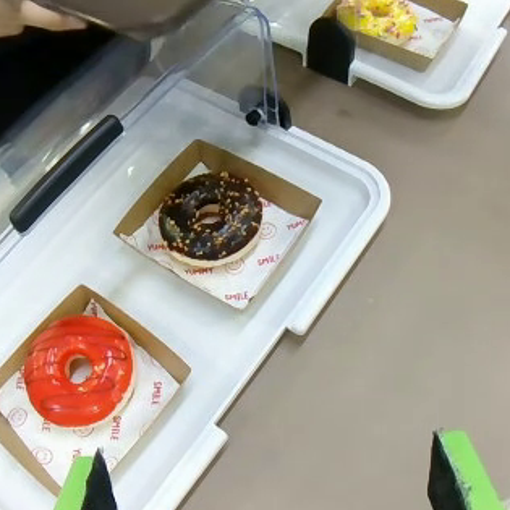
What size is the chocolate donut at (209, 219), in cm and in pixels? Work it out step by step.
Real size: about 9.3 cm
Opposite edges: (162, 235), (262, 202)
Size in pixels = sqrt((262 - 162)^2 + (235 - 202)^2) = 105 px
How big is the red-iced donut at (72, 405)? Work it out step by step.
Real size: about 8.9 cm
Opposite edges: (79, 316), (79, 425)
Size in pixels = 425 - 316 = 109 px
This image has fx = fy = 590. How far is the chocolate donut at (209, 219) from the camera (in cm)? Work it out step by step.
Distance = focal length * real size / size in pixels = 590 * 9.3 / 105 = 52.3 cm
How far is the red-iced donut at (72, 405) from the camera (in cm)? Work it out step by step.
Distance = focal length * real size / size in pixels = 590 * 8.9 / 109 = 48.2 cm
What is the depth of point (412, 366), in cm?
47.8
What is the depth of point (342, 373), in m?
0.478
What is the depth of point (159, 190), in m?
0.540
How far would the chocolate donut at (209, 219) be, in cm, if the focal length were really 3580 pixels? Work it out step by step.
Distance = focal length * real size / size in pixels = 3580 * 9.3 / 105 = 317.1 cm
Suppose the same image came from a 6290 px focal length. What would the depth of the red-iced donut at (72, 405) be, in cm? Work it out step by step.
Distance = focal length * real size / size in pixels = 6290 * 8.9 / 109 = 513.6 cm
